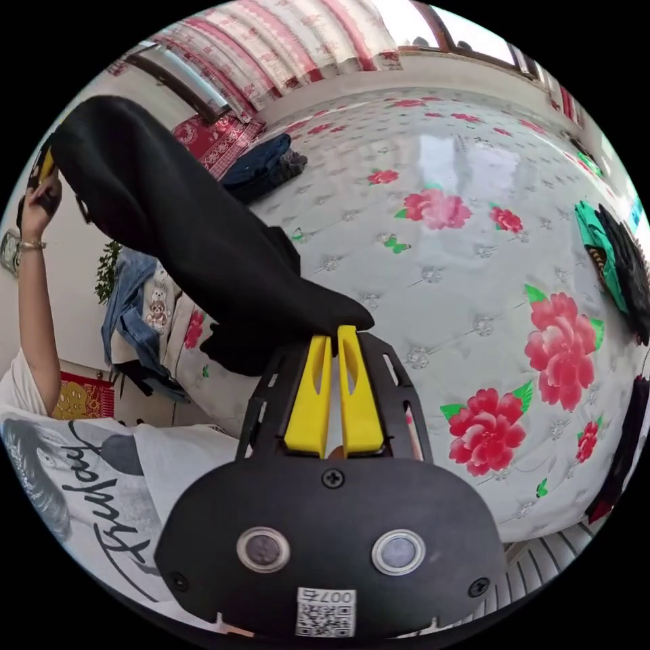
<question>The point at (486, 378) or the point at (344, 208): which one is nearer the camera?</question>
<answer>For the point at (486, 378) versus the point at (344, 208), closer to the camera is the point at (486, 378).</answer>
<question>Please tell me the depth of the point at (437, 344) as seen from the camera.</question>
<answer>From where the picture was taken, the point at (437, 344) is about 269 millimeters away.</answer>
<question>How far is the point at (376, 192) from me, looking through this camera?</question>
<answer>The point at (376, 192) sits 398 millimeters from the camera.</answer>
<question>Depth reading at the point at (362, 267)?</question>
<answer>From the lens, the point at (362, 267) is about 353 millimeters away.</answer>
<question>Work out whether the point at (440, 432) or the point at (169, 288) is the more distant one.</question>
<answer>For the point at (440, 432) versus the point at (169, 288), the deeper object is the point at (169, 288).</answer>
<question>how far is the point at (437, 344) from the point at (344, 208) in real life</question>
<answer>distance from the point at (344, 208) to the point at (437, 344) is roughly 384 millimeters</answer>
